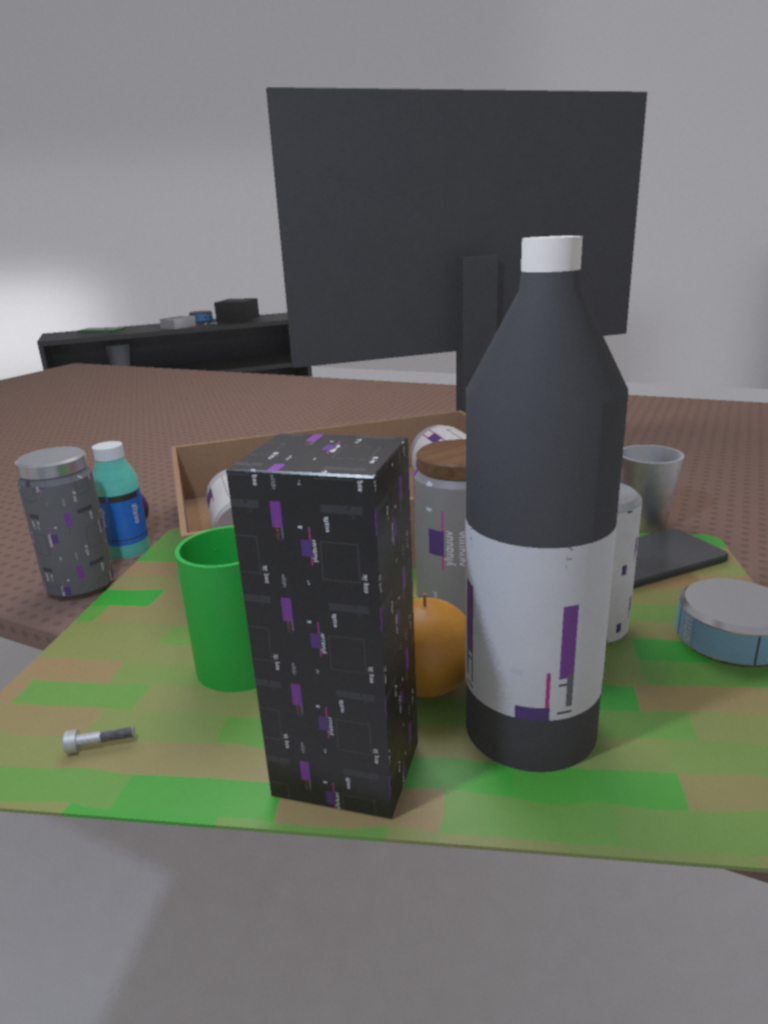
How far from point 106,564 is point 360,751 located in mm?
402

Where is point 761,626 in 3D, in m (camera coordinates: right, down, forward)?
(0.279, 0.085, 0.508)

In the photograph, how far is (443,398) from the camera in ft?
4.57

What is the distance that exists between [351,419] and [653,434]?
522mm

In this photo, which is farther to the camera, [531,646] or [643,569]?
[643,569]

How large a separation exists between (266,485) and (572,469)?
6.15 inches

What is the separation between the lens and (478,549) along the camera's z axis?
39.8cm

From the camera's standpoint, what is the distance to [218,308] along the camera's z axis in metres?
2.48

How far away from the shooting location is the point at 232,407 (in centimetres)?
140.4

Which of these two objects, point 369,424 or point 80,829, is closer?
point 369,424

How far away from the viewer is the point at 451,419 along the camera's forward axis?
97.8 centimetres

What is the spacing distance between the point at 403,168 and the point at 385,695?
0.79 m

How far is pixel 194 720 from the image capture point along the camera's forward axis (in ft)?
1.61

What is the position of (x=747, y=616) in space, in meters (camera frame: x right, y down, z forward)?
(0.276, 0.079, 0.522)

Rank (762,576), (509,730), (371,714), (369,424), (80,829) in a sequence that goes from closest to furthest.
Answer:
(371,714) < (509,730) < (762,576) < (369,424) < (80,829)

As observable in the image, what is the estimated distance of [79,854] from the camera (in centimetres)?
130.1

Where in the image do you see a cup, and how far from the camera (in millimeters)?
(652, 481), 719 millimeters

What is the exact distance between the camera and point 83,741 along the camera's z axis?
463 mm
